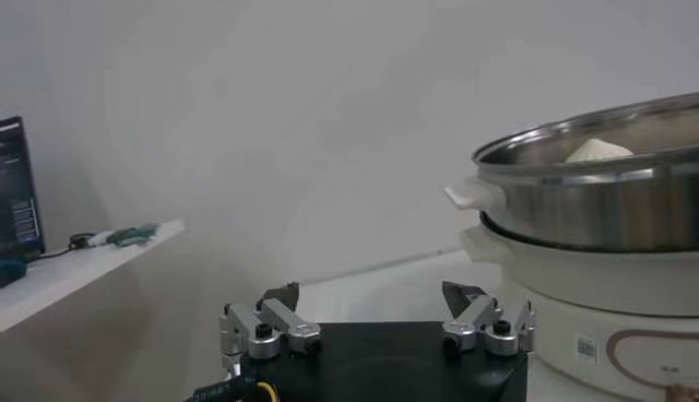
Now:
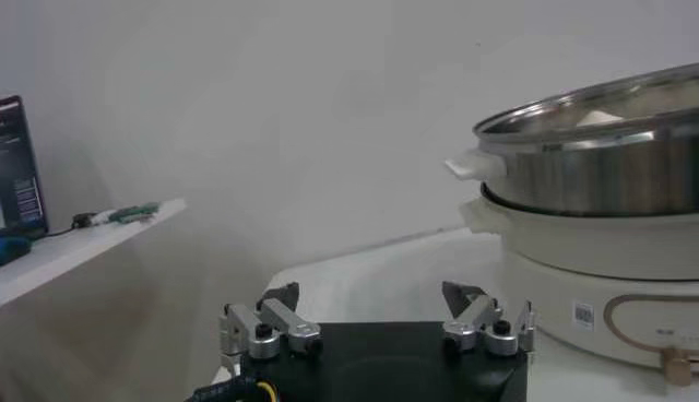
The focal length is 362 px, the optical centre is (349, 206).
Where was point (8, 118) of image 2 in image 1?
[8, 138]
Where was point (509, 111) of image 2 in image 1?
[508, 137]
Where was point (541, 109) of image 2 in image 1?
[539, 135]
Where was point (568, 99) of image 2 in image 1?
[566, 126]
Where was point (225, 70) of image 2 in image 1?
[226, 92]
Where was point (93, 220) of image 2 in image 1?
[90, 241]
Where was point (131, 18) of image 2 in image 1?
[134, 40]
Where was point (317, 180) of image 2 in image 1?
[316, 201]
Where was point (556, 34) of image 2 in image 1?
[553, 59]
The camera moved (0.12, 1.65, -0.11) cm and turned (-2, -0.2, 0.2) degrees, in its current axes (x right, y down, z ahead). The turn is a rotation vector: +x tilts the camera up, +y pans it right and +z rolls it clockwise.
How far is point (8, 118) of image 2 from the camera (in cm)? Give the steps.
In image 1: (8, 138)
Lens distortion: small
Without the rotation = (8, 138) rotated by (2, 0.2, -0.2) degrees = (8, 126)
Parallax in y = 126 - 118 = 8 px, too small to triangulate
Depth by eye ≈ 64.0 cm
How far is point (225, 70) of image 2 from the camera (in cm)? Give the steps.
In image 1: (226, 92)
Lens distortion: small
Without the rotation = (226, 92) rotated by (2, 0.2, -0.2) degrees = (226, 79)
Parallax in y = 79 - 70 = 9 px, too small to triangulate
Depth by eye ≈ 68.6 cm
